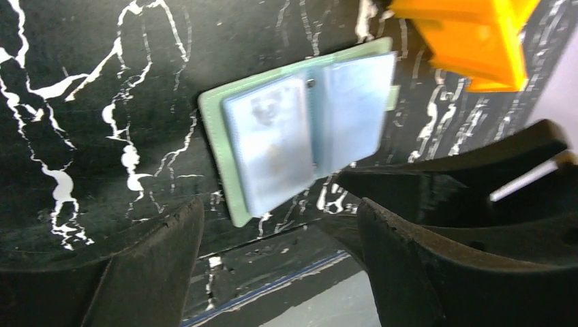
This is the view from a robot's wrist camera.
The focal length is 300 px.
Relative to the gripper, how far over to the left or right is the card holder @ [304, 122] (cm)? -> Right by 1.7cm.
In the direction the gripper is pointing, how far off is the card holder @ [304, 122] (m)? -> 0.076m.
